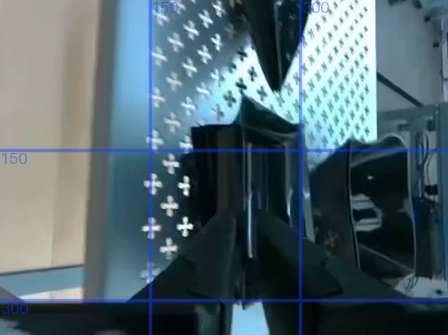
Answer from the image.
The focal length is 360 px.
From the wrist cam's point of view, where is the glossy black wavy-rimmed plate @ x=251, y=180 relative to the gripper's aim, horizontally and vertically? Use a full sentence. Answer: Before approaching the glossy black wavy-rimmed plate @ x=251, y=180, the arm must first move 0.2cm right and 0.5cm up.
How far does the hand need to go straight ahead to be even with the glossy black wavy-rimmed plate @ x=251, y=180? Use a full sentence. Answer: Ignoring sideways offset, the glossy black wavy-rimmed plate @ x=251, y=180 is ahead of the fingertips along the approach axis by 2.8cm.
